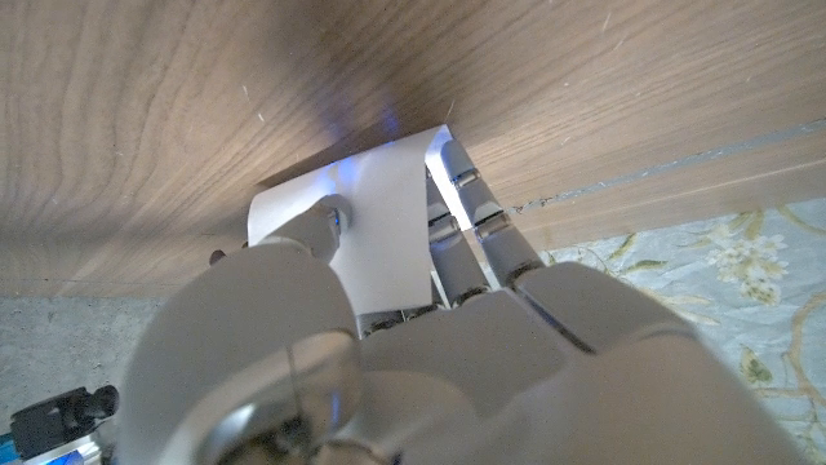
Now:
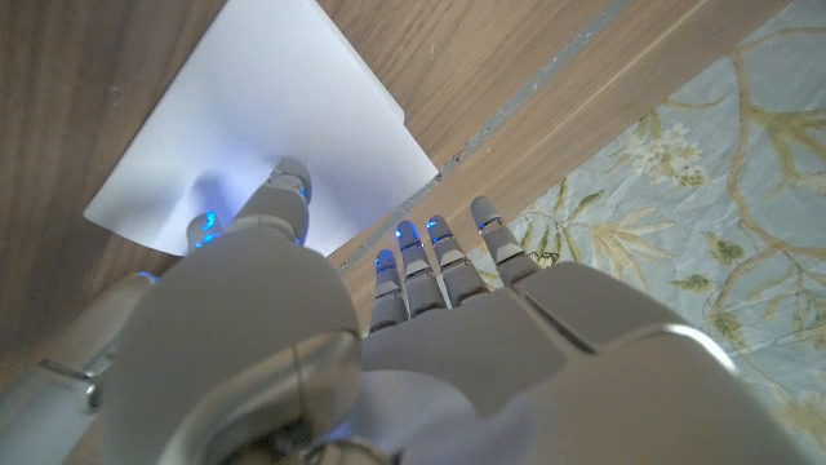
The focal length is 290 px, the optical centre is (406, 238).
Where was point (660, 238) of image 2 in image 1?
[698, 329]
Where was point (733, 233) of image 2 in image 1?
[772, 359]
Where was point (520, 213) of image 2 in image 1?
[575, 245]
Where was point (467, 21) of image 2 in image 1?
[608, 129]
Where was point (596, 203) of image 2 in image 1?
[653, 270]
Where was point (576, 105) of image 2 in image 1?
[677, 192]
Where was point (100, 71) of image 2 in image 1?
[331, 116]
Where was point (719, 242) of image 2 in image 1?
[753, 360]
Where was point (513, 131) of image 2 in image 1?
[604, 195]
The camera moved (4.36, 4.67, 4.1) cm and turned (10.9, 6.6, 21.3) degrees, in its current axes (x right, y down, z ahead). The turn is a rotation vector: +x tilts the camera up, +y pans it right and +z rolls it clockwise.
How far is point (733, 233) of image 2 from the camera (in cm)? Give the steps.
Same point in image 1: (772, 359)
Lens distortion: small, but non-square pixels can throw off triangulation
Depth: about 34.5 cm
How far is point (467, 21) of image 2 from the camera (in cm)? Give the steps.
Same point in image 1: (608, 129)
Lens distortion: small, but non-square pixels can throw off triangulation
Depth: about 15.7 cm
